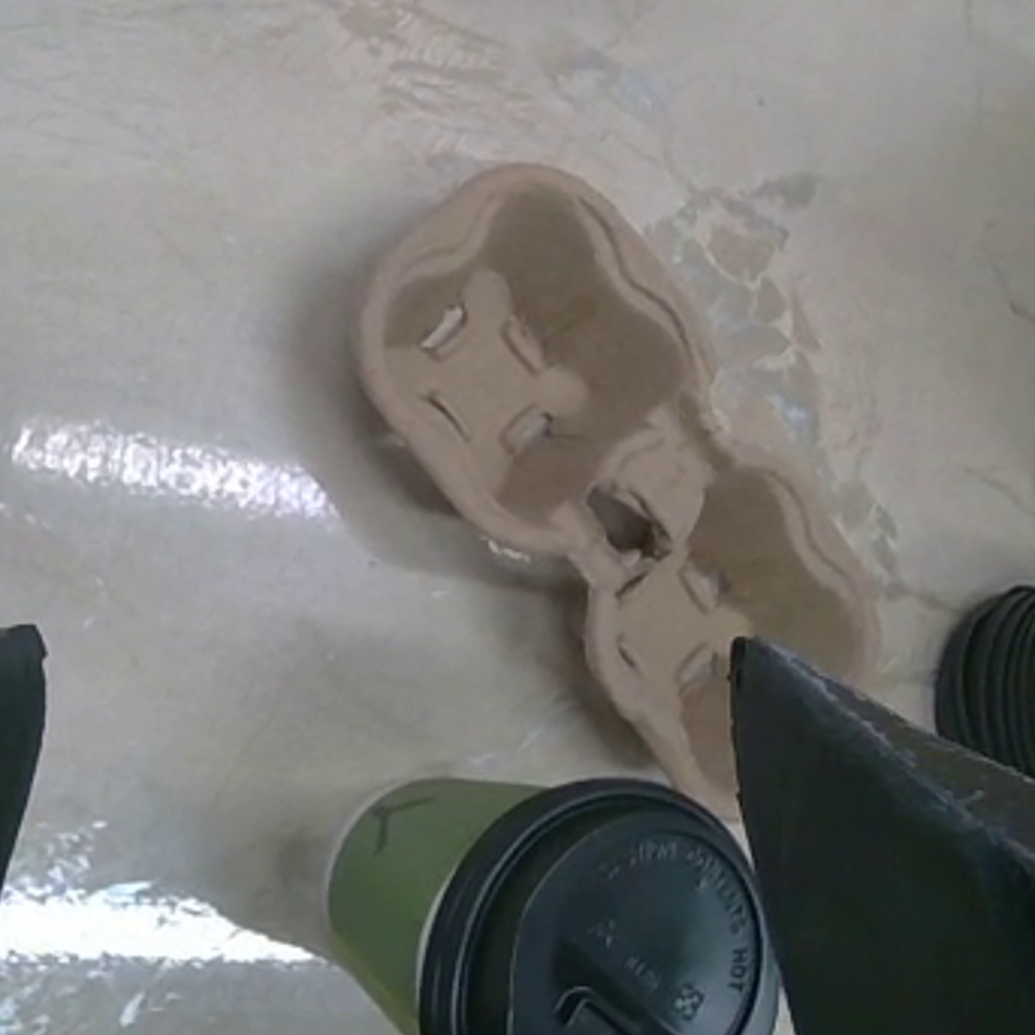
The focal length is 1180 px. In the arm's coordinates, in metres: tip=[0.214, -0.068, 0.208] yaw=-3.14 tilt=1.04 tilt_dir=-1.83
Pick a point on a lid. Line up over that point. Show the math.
Lid: pixel (598, 982)
Going straight down, the gripper lands at: (117, 648)
Offset right in the picture ≈ 0.085 m
Offset up in the picture ≈ -0.070 m
Picture right, in the arm's axes = (cos(yaw), sin(yaw)) = (cos(-3.14), sin(-3.14)) = (-1.000, -0.002)
Picture up, in the arm's axes = (-sin(yaw), cos(yaw)) = (0.002, -1.000)
Move = offset right × picture right + offset up × picture up = 0.085 × (-1.000, -0.002) + (-0.070) × (0.002, -1.000) = (-0.085, 0.070) m
Goal = tip + move = (0.214, -0.068) + (-0.085, 0.070) = (0.129, 0.002) m
Length of the move = √((-0.085)² + 0.070²) = 0.110 m
Already lined up (within 0.02 m)? 0.110 ≥ 0.02, so no
